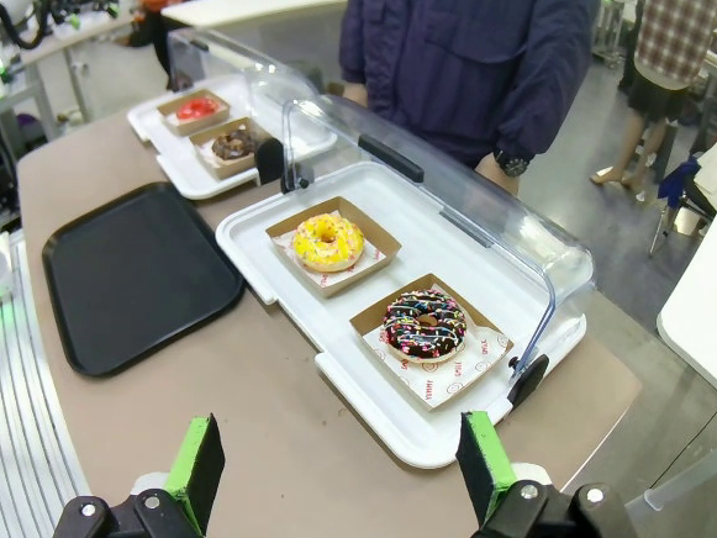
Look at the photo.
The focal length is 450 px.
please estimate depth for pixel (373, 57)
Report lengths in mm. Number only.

813

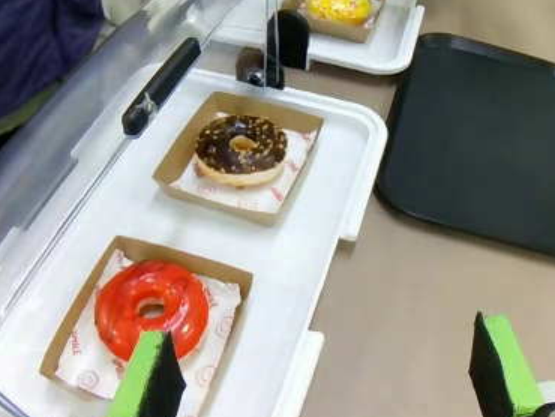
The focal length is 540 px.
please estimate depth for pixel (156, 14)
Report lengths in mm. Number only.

427

